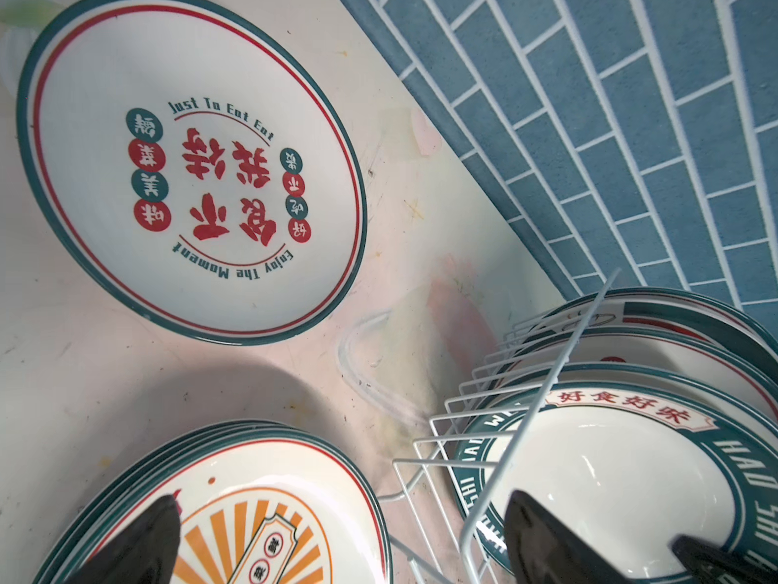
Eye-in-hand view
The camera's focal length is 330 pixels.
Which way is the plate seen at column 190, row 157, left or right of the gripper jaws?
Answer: left
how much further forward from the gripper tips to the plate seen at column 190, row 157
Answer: 170 millimeters
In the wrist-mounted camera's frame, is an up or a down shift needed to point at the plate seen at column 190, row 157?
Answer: up
